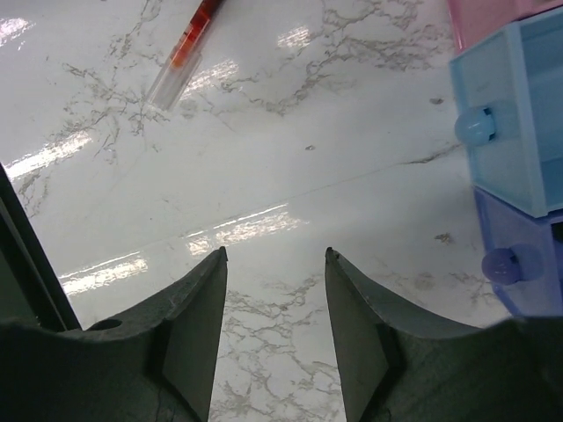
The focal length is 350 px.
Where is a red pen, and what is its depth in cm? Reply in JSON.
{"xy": [182, 61], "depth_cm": 21.9}
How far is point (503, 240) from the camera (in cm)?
18.5
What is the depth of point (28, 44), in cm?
24.1
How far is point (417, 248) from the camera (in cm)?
22.3
